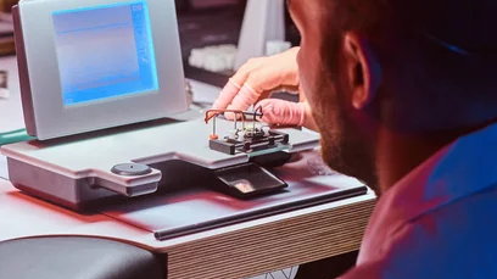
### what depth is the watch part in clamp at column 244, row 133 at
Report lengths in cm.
168.1 centimeters from the camera.

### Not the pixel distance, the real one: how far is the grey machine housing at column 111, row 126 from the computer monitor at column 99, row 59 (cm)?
Somewhere around 7.2 centimeters.

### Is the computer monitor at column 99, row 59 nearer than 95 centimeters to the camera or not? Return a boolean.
False

